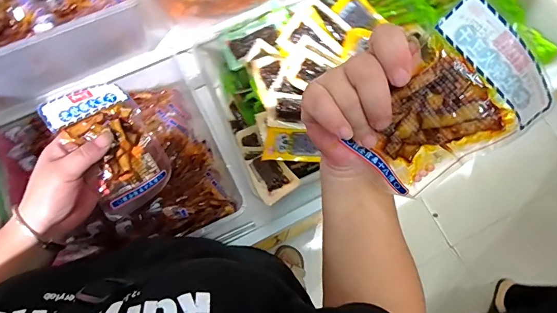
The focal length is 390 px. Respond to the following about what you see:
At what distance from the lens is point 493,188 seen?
140.5 cm

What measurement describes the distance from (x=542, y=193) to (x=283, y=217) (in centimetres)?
122.1

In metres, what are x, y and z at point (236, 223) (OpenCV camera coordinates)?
(-0.072, 0.115, 0.666)

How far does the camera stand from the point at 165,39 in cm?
63.7

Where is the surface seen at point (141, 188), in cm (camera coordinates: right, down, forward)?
(-14.2, 3.4, 39.9)

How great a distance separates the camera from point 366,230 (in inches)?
12.63

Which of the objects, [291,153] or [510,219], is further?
[510,219]

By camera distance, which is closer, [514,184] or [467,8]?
[467,8]

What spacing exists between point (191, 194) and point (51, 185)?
28.5 centimetres

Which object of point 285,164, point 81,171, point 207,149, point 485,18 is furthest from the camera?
point 207,149

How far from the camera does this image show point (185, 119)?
0.684 meters

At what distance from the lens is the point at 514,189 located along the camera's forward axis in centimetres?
138.8

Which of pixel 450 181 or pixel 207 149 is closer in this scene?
pixel 207 149

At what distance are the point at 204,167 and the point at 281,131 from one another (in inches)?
5.64

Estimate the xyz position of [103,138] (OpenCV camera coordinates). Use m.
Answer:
(-0.166, -0.017, 0.364)

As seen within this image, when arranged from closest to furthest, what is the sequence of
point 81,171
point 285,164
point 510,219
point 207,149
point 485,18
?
point 485,18
point 81,171
point 285,164
point 207,149
point 510,219

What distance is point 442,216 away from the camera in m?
1.399

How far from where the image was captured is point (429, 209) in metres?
1.388

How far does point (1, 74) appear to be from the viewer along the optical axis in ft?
1.648

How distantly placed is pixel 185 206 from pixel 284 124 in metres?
0.201

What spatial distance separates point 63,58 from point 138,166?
0.250 meters

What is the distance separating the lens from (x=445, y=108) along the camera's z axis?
0.230m
